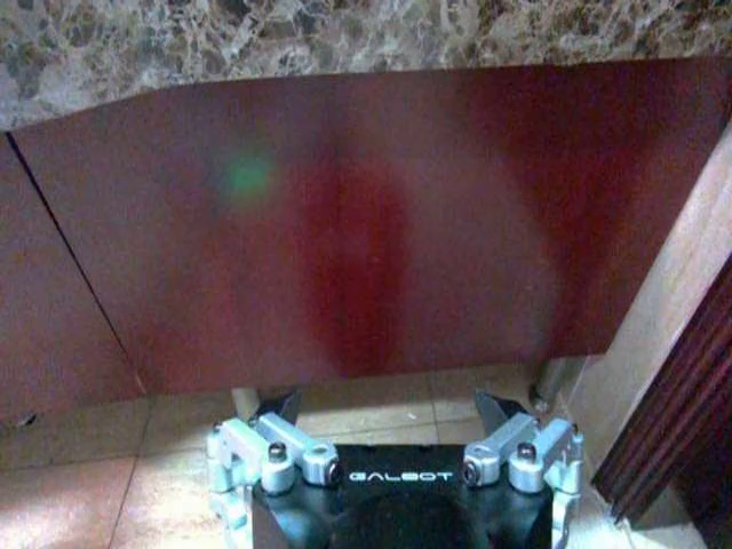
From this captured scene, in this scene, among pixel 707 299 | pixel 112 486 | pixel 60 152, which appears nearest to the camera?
pixel 60 152

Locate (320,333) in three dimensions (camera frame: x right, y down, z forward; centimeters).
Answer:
(-6.4, 5.1, 50.0)

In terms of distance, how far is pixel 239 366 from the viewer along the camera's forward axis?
51.8 centimetres

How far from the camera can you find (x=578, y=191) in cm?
42.7

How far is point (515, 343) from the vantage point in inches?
21.84

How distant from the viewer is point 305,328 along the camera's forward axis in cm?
49.4

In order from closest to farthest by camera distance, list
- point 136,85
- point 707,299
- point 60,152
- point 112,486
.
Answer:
point 136,85 < point 60,152 < point 707,299 < point 112,486

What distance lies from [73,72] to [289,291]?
25.6 cm

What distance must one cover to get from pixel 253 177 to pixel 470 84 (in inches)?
8.88

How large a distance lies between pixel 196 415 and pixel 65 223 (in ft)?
1.378

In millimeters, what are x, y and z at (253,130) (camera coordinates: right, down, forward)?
(-110, -109, 355)

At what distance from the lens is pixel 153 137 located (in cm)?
35.0

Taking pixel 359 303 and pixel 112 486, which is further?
pixel 112 486

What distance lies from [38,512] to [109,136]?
0.574 m

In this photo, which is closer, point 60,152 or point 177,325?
point 60,152

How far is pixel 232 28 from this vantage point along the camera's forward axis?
0.276 m

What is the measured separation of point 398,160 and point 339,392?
1.522 ft

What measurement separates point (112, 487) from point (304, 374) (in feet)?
1.327

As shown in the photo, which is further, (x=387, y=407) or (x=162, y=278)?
(x=387, y=407)

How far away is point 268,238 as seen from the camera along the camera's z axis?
0.417 metres

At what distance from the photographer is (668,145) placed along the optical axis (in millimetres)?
409

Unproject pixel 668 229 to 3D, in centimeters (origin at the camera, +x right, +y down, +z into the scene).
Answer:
(38.6, -5.2, 47.3)

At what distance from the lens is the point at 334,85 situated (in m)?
0.341
